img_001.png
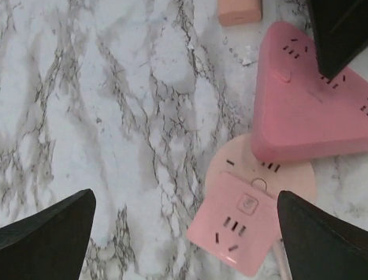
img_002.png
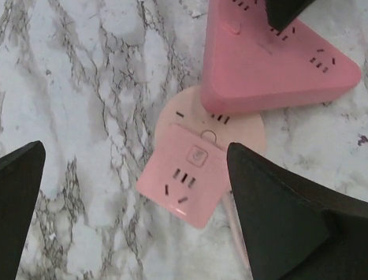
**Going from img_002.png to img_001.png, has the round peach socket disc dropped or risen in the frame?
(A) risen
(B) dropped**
(B) dropped

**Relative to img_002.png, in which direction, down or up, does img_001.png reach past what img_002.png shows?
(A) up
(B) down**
(A) up

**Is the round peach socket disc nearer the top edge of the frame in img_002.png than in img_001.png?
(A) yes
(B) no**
(A) yes

